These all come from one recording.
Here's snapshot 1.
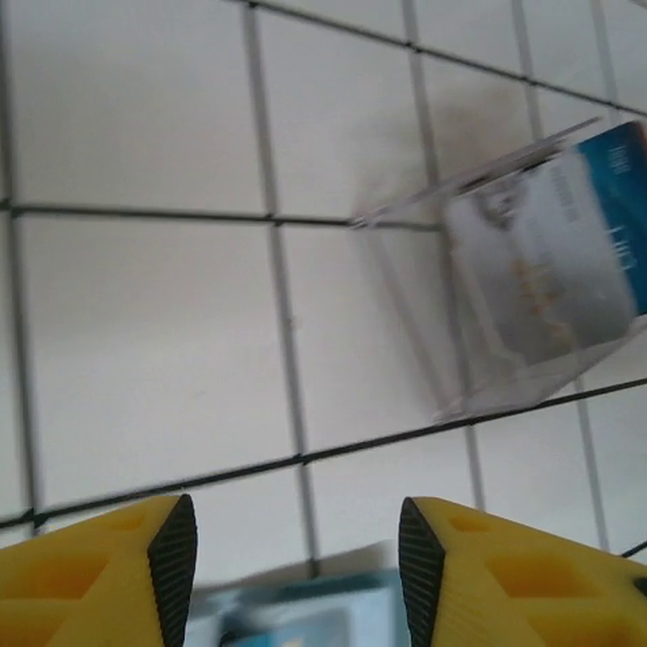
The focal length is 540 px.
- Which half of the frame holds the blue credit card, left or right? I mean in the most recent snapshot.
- Right
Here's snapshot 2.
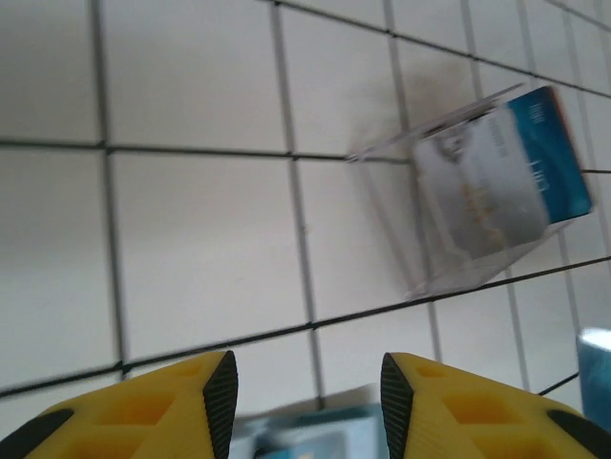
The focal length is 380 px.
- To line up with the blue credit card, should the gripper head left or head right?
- Right
